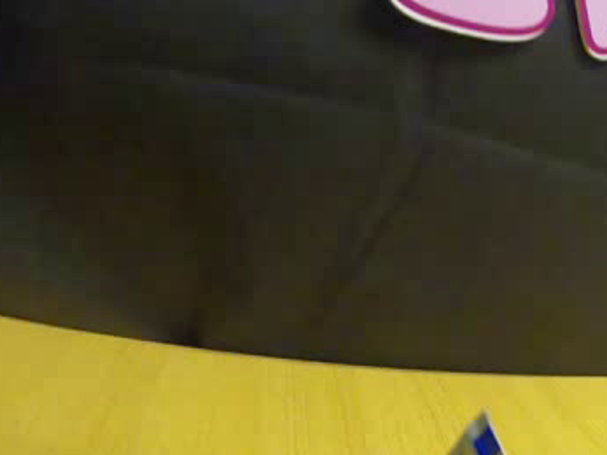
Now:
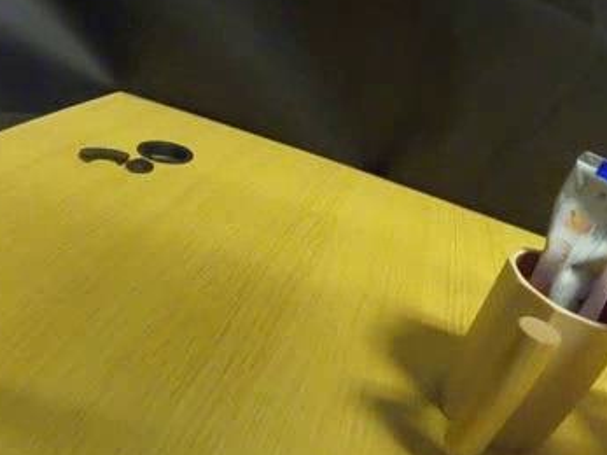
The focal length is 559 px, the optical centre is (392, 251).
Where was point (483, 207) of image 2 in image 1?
[330, 357]
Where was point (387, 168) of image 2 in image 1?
[199, 338]
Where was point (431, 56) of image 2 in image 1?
[197, 198]
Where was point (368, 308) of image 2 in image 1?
out of view
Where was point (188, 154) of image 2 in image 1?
out of view
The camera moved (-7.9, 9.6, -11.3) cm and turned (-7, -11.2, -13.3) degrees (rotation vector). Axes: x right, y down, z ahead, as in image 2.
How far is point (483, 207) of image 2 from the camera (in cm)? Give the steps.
Same point in image 1: (330, 357)
Lens distortion: too large to triangulate
Depth by eye ≈ 59.3 cm
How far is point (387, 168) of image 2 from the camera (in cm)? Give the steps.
Same point in image 1: (199, 338)
Lens distortion: too large to triangulate
Depth by eye ≈ 58.3 cm
